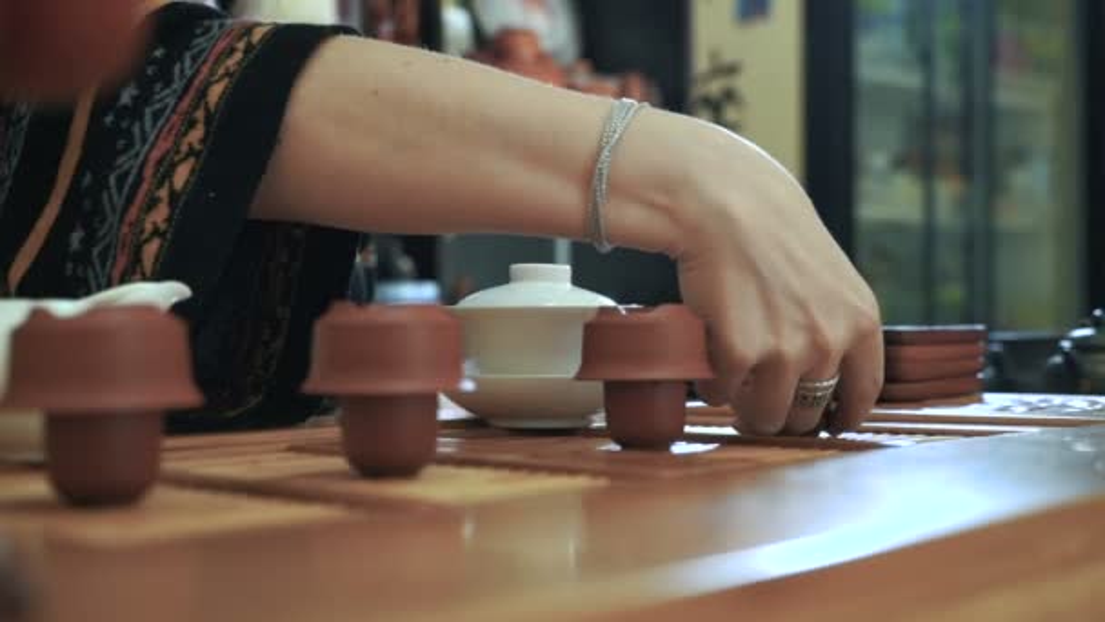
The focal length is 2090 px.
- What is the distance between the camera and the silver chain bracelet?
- 103.7 cm.
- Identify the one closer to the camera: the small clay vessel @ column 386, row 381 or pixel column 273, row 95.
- The small clay vessel @ column 386, row 381.
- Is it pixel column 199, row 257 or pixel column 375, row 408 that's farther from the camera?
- Pixel column 199, row 257.
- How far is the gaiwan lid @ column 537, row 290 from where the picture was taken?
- 109.5 cm.
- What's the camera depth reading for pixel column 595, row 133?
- 103.3 cm.
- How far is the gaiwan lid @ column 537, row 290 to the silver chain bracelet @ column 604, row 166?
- 9.0 cm.
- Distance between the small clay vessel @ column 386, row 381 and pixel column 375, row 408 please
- 1.6 cm.
